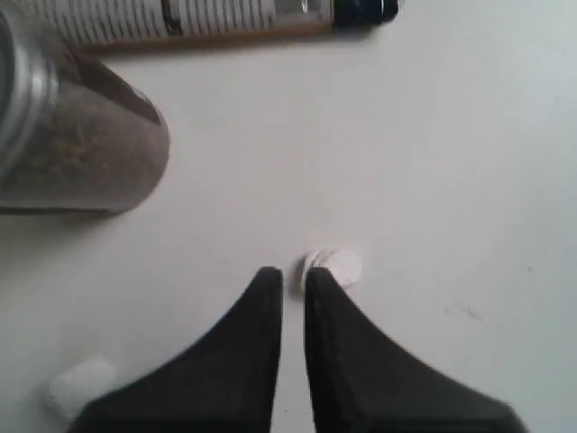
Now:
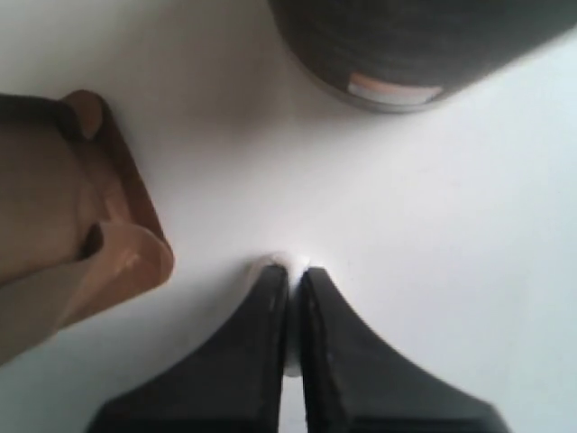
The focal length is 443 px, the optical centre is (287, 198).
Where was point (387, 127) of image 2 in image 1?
[110, 224]
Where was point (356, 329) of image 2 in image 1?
on the gripper
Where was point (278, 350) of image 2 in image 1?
on the gripper
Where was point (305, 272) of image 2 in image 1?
on the gripper
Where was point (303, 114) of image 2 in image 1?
[64, 224]
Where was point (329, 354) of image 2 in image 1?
on the gripper
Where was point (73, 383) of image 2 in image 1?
out of view
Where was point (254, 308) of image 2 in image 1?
on the gripper
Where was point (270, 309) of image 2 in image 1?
on the gripper
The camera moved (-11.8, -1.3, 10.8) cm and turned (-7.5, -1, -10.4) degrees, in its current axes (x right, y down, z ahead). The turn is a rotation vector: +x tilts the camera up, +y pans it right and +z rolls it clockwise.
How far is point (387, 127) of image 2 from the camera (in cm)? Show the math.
In image 1: (110, 224)
Lens distortion: small
With the camera's turn undone = (110, 224) rotated by (7.5, 1, 10.4) degrees = (121, 135)
Disparity in x = 121 - 387 = -266 px
Pixels from centre = 121 - 287 = -166 px
Depth = (focal length × move right - pixels from centre × move ahead) / disparity = (443 × (-11.8) - (-166) × 10.8) / (-266) = (-5227.4 - (-1792.8)) / (-266) = -3434.6 / (-266) = 12.9 cm
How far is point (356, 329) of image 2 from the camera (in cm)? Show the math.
In image 1: it moves with the camera, so can't triangulate
Depth ≈ 8.4 cm
